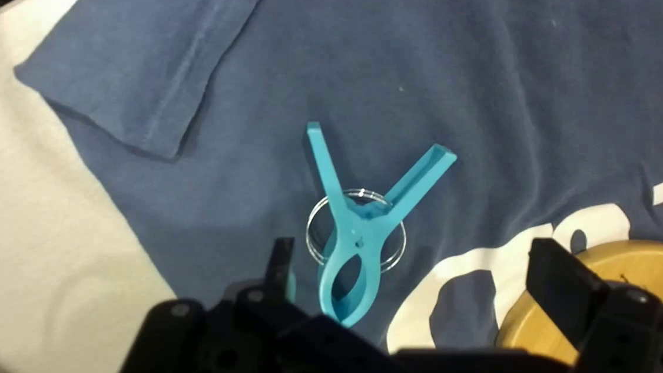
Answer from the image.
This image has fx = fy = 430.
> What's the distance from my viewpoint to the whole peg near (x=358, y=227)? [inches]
I'd estimate 9.5 inches.
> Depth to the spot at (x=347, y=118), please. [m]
Approximately 0.236 meters.
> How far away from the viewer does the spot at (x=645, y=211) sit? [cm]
It's roughly 26.9 centimeters from the lens.
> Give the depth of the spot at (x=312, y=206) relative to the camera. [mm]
The spot at (x=312, y=206) sits about 250 millimeters away.
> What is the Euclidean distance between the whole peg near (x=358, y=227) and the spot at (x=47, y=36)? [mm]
approx 175 millimeters
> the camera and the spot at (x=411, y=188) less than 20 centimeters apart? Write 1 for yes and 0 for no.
0
